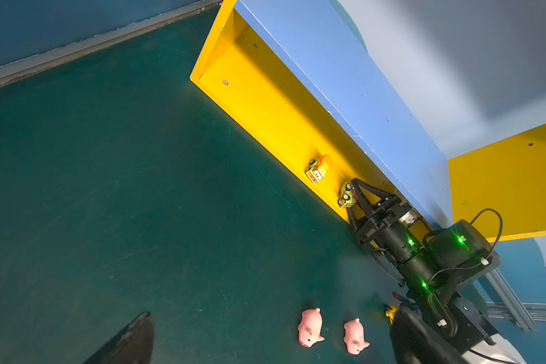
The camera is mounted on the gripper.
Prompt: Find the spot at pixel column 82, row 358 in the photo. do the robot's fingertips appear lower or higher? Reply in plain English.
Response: In the photo, the robot's fingertips appear higher than the spot at pixel column 82, row 358.

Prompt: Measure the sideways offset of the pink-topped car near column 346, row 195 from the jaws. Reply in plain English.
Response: With respect to the gripper tips, the lateral displacement of the pink-topped car near column 346, row 195 is 0.133 metres right.

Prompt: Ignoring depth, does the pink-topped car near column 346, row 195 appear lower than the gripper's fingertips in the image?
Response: No.

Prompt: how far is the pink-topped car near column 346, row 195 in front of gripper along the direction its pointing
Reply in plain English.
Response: The remaining forward travel before the fingers are even with the pink-topped car near column 346, row 195 is 0.309 metres.

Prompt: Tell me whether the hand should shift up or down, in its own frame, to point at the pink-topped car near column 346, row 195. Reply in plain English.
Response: For pointing at the pink-topped car near column 346, row 195, the required vertical shift in the gripper's own frame is down.

